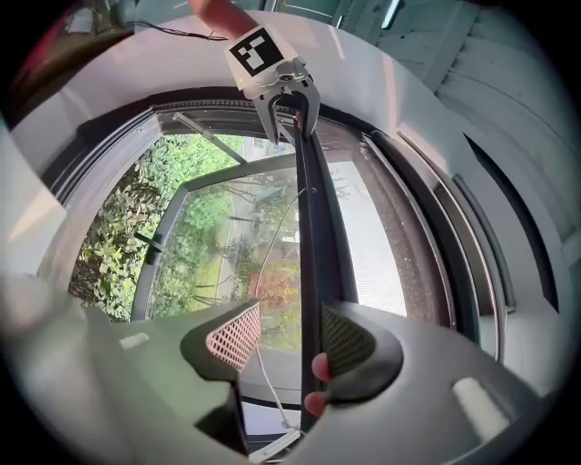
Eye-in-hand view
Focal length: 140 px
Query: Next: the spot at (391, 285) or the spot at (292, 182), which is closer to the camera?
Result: the spot at (391, 285)
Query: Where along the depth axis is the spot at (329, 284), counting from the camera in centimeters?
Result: 10.9 cm
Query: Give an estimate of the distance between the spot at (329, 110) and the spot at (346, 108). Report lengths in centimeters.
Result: 5.7 cm
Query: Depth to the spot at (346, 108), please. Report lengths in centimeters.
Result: 33.2 cm
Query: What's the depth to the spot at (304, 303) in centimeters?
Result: 10.8 cm
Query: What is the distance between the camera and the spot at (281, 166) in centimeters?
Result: 48.4 cm
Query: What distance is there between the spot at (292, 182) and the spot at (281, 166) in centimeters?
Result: 9.4 cm
